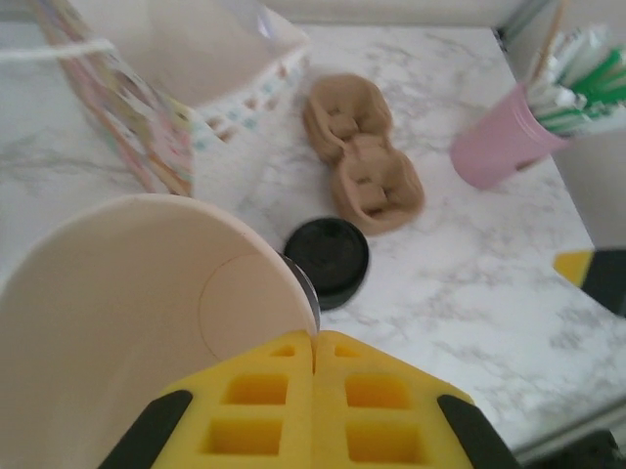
farther object (the spot at (104, 64) | the spot at (102, 244)) = spot at (104, 64)
proximity winner the spot at (553, 151) vs the spot at (29, 447) = spot at (29, 447)
lens-to-spot at (154, 141) distance (mm) = 310
the spot at (397, 390) camera range (mm) = 68
